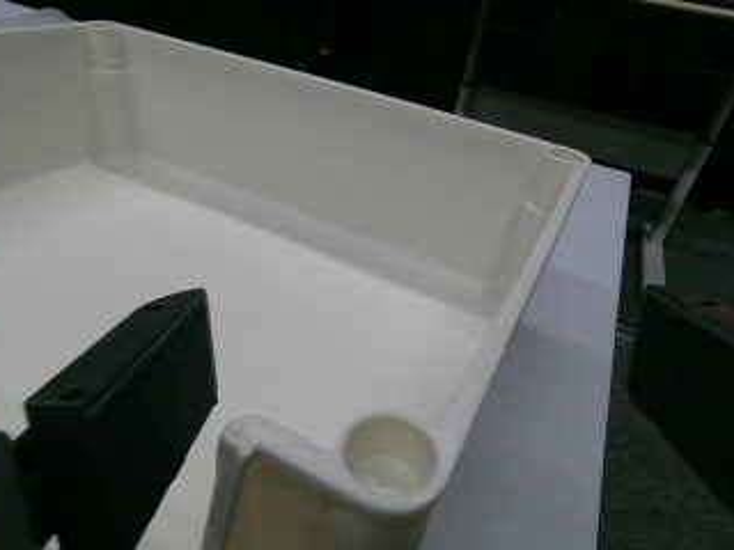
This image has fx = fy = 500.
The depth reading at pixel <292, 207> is 0.304 m.
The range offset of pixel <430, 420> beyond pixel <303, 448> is 0.111 m.
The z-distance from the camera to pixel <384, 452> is 0.093 m.
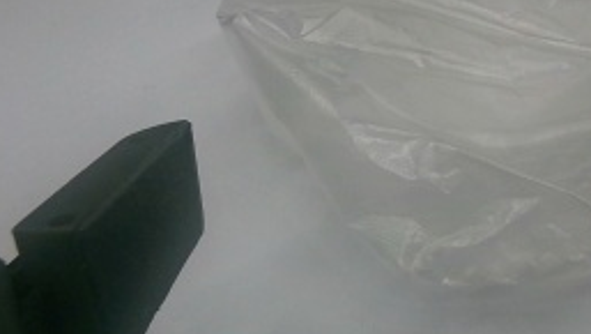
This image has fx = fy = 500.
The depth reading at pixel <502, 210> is 0.133 m.
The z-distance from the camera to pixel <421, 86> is 0.164 m.
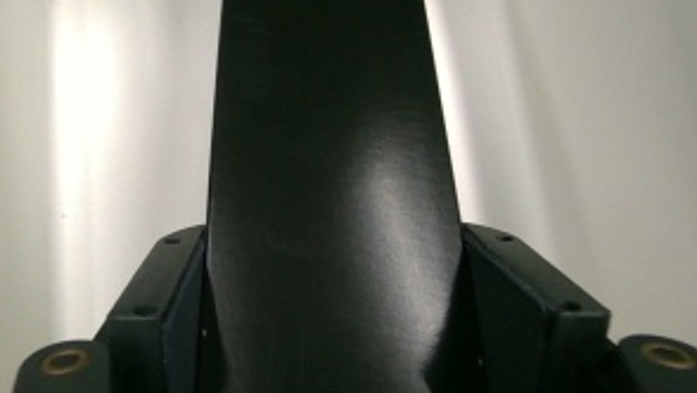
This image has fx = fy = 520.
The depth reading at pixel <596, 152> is 0.190 m.
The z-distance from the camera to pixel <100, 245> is 0.171 m.
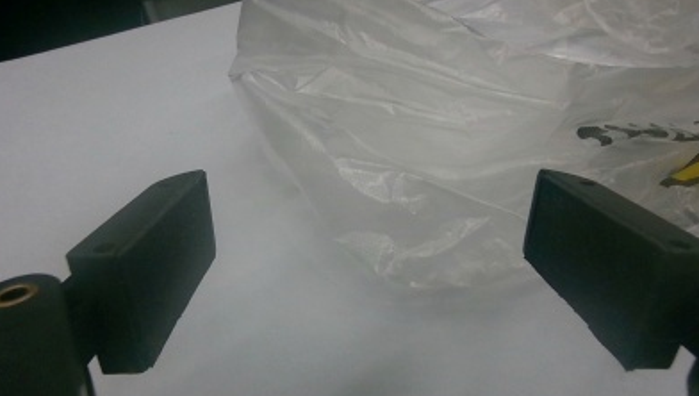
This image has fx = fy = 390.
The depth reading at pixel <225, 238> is 0.182 m.
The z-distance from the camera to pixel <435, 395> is 0.128 m.
